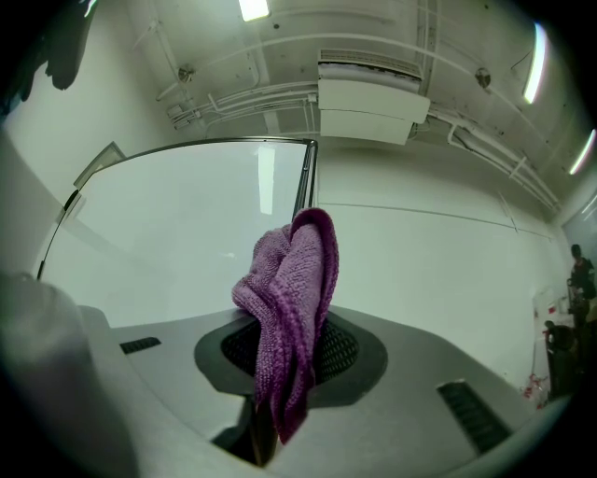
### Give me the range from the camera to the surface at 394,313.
610 mm.

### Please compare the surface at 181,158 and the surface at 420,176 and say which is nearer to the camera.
The surface at 181,158.

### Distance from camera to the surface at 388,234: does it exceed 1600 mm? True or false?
False.

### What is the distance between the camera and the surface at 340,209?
984 mm.

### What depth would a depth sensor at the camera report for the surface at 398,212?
909 mm.

